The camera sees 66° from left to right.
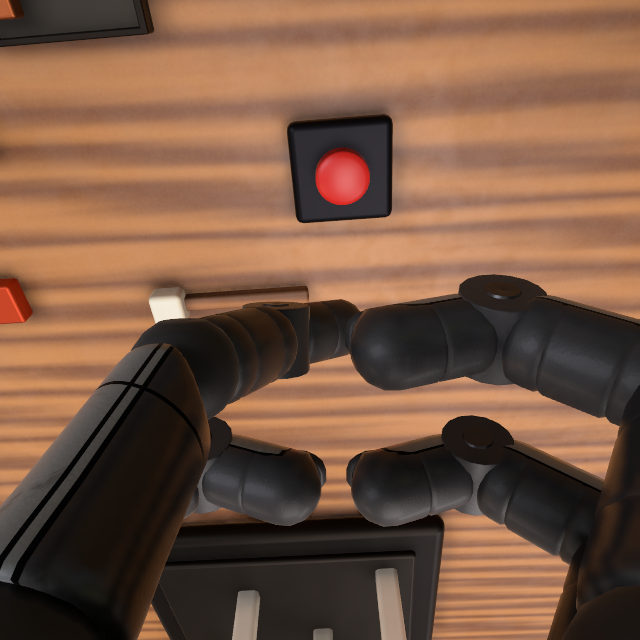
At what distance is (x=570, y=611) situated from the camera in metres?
0.079

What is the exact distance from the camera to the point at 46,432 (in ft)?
2.292

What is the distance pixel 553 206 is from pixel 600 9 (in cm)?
17.6

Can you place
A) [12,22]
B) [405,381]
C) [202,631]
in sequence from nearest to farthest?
[405,381] → [12,22] → [202,631]

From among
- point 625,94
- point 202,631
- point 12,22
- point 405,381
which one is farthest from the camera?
point 202,631

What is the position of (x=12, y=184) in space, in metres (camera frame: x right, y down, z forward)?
(-0.314, -0.138, 0.498)

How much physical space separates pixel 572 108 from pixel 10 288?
2.009ft

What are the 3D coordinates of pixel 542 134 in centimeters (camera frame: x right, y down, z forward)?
(21.6, -18.0, 47.4)

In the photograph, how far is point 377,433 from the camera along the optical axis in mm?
705

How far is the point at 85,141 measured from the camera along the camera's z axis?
0.474m

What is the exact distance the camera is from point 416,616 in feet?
3.052

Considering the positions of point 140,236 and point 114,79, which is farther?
point 140,236

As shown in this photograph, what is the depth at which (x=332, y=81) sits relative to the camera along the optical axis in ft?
1.464

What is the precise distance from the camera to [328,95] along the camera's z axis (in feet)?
1.486

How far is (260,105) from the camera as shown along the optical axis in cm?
45.7

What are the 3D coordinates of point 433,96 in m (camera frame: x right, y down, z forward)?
(0.106, -0.208, 0.454)

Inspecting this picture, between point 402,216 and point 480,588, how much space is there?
0.796 m

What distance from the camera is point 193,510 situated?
0.110m

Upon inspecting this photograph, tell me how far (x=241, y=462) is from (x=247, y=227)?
0.443m

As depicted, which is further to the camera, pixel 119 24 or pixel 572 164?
pixel 572 164

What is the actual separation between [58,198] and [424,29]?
0.393 meters

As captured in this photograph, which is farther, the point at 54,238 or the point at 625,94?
the point at 54,238

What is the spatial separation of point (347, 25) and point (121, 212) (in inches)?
11.36
